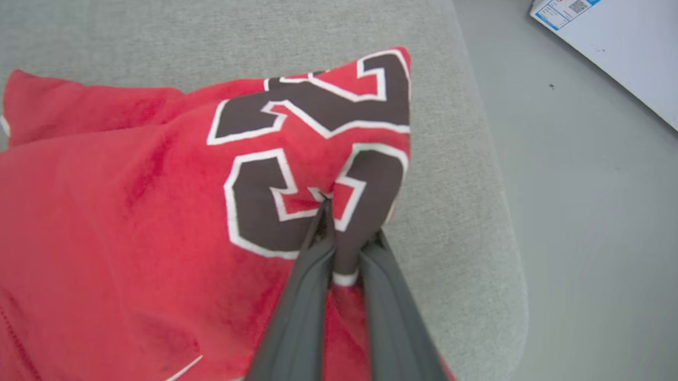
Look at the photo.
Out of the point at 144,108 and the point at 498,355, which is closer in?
the point at 144,108
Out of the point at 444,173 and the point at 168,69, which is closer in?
the point at 168,69
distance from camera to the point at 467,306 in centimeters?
18.6 centimeters
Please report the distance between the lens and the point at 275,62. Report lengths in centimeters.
17.6 centimeters
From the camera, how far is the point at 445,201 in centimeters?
19.3 centimeters
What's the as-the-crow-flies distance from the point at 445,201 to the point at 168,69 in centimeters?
19.6 centimeters
